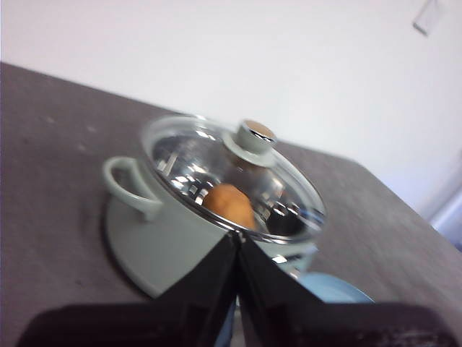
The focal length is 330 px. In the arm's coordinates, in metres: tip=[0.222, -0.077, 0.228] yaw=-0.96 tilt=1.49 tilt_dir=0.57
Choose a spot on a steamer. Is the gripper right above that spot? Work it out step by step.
Steamer: at (181, 232)
Where the gripper would land: below the picture
Error right in the picture ≈ -0.005 m
Error up in the picture ≈ 0.134 m
Picture right, in the arm's axes = (cos(yaw), sin(yaw)) = (cos(-0.96), sin(-0.96)) = (0.574, -0.819)
Picture up, in the arm's axes = (-sin(yaw), cos(yaw)) = (0.819, 0.574)
Move = error right · picture right + error up · picture up = -0.005 · (0.574, -0.819) + 0.134 · (0.819, 0.574) = (0.107, 0.081) m
Goal = tip + move = (0.222, -0.077) + (0.107, 0.081) = (0.329, 0.004) m
Distance to move = √(0.107² + 0.081²) = 0.134 m
Lined up (within 0.02 m)? 0.134 ≥ 0.02, so no
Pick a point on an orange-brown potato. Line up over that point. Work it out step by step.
Orange-brown potato: at (229, 205)
Where the gripper would land: below the picture
Error right in the picture ≈ 0.041 m
Error up in the picture ≈ 0.214 m
Picture right, in the arm's axes = (cos(yaw), sin(yaw)) = (cos(-0.96), sin(-0.96)) = (0.574, -0.819)
Picture up, in the arm's axes = (-sin(yaw), cos(yaw)) = (0.819, 0.574)
Move = error right · picture right + error up · picture up = 0.041 · (0.574, -0.819) + 0.214 · (0.819, 0.574) = (0.199, 0.089) m
Goal = tip + move = (0.222, -0.077) + (0.199, 0.089) = (0.421, 0.012) m
Distance to move = √(0.199² + 0.089²) = 0.218 m
Lined up before moving (within 0.02 m)? 0.218 ≥ 0.02, so no
